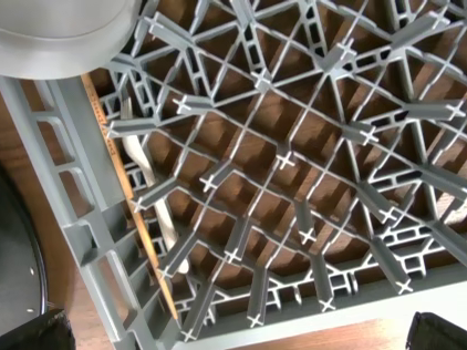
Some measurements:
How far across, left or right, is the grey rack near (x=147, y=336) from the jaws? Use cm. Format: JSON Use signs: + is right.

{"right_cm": -8.1}

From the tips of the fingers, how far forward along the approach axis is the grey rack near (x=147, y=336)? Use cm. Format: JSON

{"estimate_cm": 15.8}

